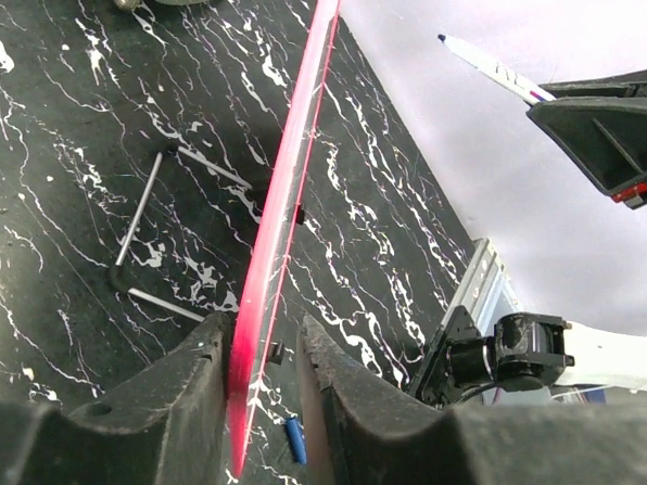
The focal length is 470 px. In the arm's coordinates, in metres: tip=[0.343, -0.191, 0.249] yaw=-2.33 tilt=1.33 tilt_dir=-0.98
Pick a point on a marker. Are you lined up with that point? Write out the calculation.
Marker: at (460, 48)
Where the gripper would land if lowered vertically: (38, 385)
Error right in the image: about 0.134 m
Error up in the image: about 0.185 m
Image right, in the arm's axes = (cos(yaw), sin(yaw)) = (cos(-2.33), sin(-2.33)) = (-0.688, -0.725)
Image up, in the arm's axes = (-sin(yaw), cos(yaw)) = (0.725, -0.688)
Move = error right * image right + error up * image up = 0.134 * (-0.688, -0.725) + 0.185 * (0.725, -0.688) = (0.042, -0.224) m
Goal = tip + move = (0.343, -0.191) + (0.042, -0.224) = (0.385, -0.415) m
Distance to move = sqrt(0.042^2 + (-0.224)^2) = 0.228 m
Lined up (within 0.02 m)? 0.228 >= 0.02, so no
